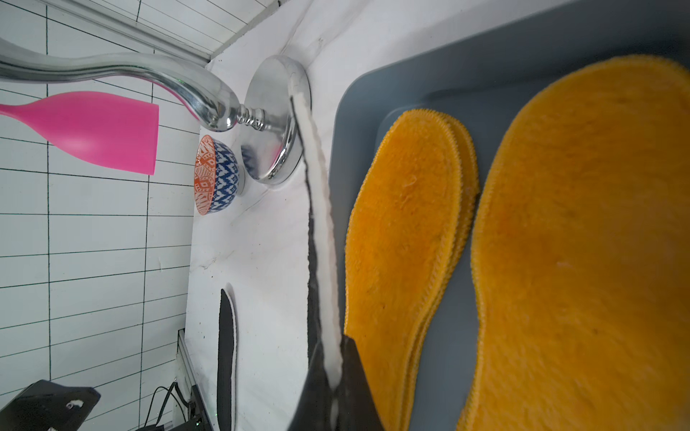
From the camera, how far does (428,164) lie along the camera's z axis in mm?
139

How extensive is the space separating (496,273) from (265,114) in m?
0.285

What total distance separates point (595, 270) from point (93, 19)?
836mm

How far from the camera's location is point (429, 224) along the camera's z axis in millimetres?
139

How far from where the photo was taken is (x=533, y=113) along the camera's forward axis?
10.9 cm

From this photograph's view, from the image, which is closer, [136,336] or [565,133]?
[565,133]

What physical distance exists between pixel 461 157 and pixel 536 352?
0.300ft

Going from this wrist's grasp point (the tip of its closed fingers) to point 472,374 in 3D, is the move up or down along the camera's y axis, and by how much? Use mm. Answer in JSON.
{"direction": "down", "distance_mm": 37}

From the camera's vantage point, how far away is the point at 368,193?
0.175 m

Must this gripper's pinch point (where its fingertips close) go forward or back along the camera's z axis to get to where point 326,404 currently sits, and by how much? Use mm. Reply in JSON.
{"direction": "back", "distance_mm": 31}

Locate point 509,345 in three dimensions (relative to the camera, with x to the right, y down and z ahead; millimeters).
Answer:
(80, 56, 111)

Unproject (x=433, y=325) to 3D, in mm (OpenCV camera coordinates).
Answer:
(66, 69, 161)

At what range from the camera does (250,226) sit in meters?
0.380

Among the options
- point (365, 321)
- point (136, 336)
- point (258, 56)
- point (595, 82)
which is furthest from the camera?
point (136, 336)

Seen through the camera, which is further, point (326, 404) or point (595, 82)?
point (595, 82)

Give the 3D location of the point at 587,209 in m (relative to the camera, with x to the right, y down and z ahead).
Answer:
(0.101, -0.002, 0.097)

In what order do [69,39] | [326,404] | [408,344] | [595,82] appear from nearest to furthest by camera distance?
[326,404]
[595,82]
[408,344]
[69,39]

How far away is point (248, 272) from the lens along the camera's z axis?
0.381 metres

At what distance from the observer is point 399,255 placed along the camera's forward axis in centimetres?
15.4

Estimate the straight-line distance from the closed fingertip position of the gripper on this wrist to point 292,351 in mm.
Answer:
220

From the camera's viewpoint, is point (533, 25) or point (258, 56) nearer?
point (533, 25)

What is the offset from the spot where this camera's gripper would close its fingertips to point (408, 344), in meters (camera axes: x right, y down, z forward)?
(0.045, 0.025, 0.056)

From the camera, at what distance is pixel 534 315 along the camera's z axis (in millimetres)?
106

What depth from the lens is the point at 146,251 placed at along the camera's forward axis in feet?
2.137

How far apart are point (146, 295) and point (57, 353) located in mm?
194

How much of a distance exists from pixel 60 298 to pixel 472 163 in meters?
0.853

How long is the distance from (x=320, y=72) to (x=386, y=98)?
12.1 centimetres
